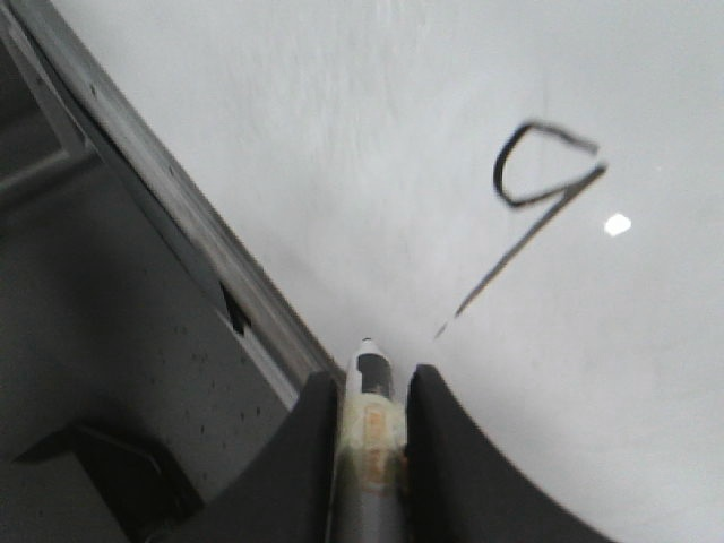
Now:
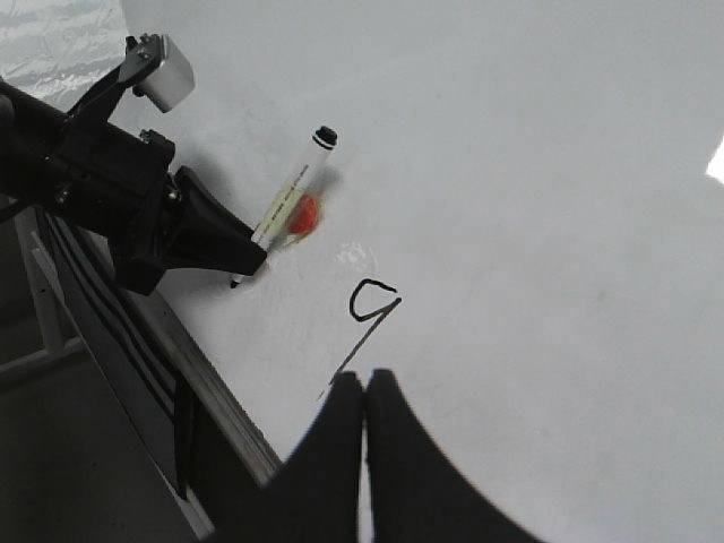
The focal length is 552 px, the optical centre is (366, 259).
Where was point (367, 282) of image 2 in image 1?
[531, 128]
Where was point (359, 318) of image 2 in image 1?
[513, 202]
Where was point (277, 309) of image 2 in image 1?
[354, 175]
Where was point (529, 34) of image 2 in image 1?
out of view
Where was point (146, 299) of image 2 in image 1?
[138, 146]
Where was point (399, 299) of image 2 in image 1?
[603, 167]
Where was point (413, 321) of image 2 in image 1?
[633, 217]
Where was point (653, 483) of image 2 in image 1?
out of view
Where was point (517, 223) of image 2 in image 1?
out of view
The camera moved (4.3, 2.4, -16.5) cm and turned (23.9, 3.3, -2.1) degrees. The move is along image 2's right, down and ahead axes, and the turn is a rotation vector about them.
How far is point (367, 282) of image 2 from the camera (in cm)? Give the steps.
In image 1: (531, 128)
Lens distortion: small
Without the rotation = (531, 128) rotated by (-23.9, -3.3, 2.1) degrees = (496, 367)
Disparity in x = 496 - 367 = 129 px
Pixels from centre = 496 - 366 = 130 px
Depth = (focal length · move right - pixels from centre · move ahead) / disparity = (552 · 4.3 - 130 · (-16.5)) / 129 = (2373.6 - (-2145)) / 129 = 4518.6 / 129 = 35.0 cm
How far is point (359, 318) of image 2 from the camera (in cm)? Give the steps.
In image 1: (513, 202)
Lens distortion: small
Without the rotation = (513, 202) rotated by (-23.9, -3.3, 2.1) degrees = (483, 443)
Disparity in y = 443 - 318 = 125 px
Pixels from centre = 443 - 259 = 184 px
Depth = (focal length · move down - pixels from centre · move ahead) / disparity = (552 · 2.4 - 184 · (-16.5)) / 125 = (1324.8 - (-3036)) / 125 = 4360.8 / 125 = 34.9 cm
